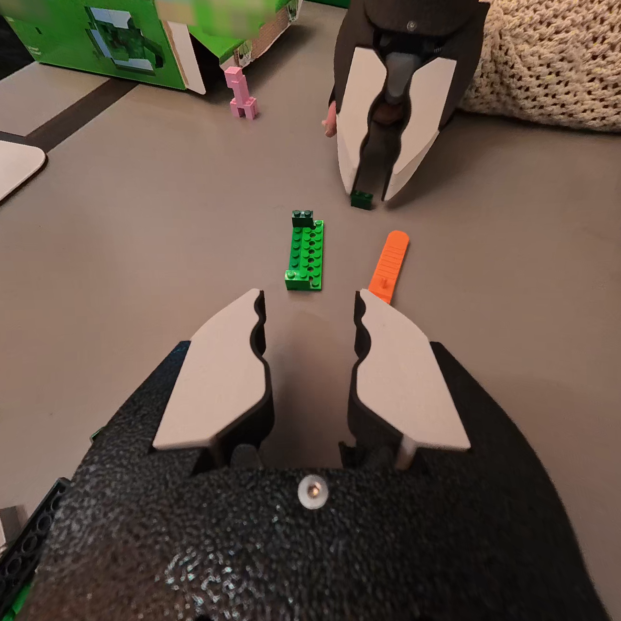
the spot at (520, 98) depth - 24 centimeters
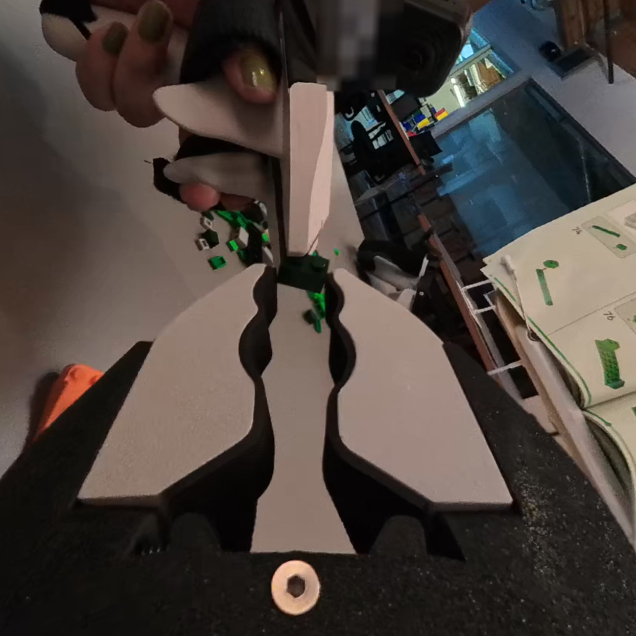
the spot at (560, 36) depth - 493 centimeters
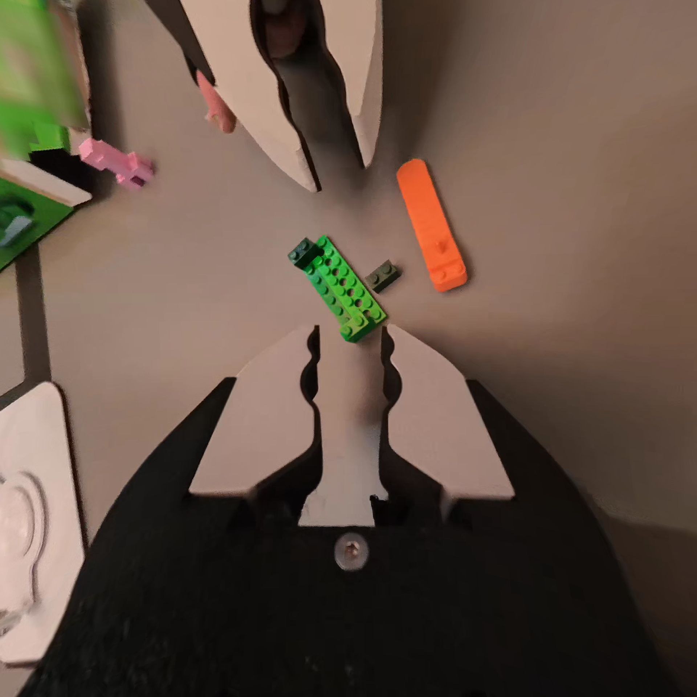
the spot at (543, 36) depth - 14 centimeters
